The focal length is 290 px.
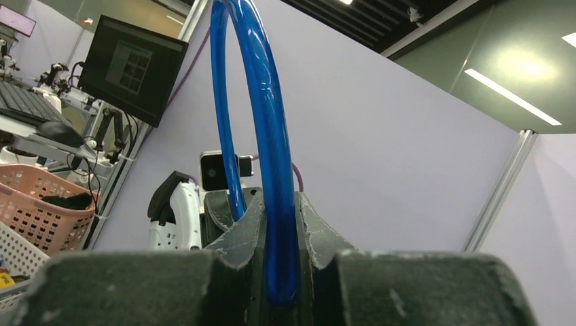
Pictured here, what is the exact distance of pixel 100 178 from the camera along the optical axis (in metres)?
0.78

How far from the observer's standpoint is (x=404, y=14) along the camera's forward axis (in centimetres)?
246.4

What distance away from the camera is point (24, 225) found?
2.435 ft

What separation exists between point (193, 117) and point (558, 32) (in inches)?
62.25

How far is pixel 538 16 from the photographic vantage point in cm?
141.6

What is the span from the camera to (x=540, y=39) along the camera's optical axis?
4.429 ft

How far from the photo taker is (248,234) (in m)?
0.09

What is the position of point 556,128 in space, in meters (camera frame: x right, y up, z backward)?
(1.045, 0.137, -1.127)

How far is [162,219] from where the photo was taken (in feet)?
1.75

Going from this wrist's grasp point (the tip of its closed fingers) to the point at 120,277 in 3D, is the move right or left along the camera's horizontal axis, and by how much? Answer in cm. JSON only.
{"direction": "left", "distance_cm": 1.7}

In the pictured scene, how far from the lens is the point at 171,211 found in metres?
0.53

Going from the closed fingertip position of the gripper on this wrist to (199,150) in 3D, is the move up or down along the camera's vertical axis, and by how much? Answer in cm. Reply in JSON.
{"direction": "up", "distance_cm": 5.4}

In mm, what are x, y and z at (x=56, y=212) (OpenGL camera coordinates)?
(-589, -123, -744)

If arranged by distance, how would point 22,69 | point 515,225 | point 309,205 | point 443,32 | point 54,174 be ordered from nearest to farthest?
point 309,205 < point 515,225 < point 54,174 < point 443,32 < point 22,69

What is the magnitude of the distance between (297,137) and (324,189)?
0.17m

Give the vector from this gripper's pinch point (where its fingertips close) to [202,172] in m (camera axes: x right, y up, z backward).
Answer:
(-0.092, 0.007, -0.174)

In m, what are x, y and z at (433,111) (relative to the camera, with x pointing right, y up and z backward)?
(0.429, 0.155, -0.856)

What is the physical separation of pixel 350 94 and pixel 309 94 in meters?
0.12

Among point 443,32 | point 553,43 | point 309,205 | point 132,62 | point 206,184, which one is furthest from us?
point 443,32

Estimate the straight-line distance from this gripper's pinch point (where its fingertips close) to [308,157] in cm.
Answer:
69.5

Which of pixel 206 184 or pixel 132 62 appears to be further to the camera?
pixel 132 62

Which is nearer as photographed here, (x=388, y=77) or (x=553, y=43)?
(x=388, y=77)

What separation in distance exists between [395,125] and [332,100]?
200mm

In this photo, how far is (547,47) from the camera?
51.10 inches

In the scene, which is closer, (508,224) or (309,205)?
(309,205)

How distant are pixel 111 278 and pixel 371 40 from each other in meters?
3.45

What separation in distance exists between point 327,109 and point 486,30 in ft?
5.04
